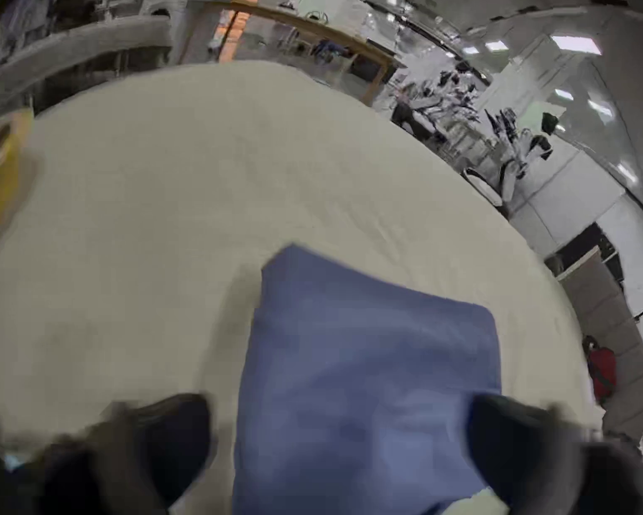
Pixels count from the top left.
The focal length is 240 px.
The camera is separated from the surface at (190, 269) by 16.5 centimetres.
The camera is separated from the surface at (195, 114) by 29.6 centimetres.
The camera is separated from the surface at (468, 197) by 70.2 centimetres.
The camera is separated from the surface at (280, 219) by 23.1 centimetres.
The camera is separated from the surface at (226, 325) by 15.3 centimetres.
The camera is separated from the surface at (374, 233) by 28.4 centimetres.
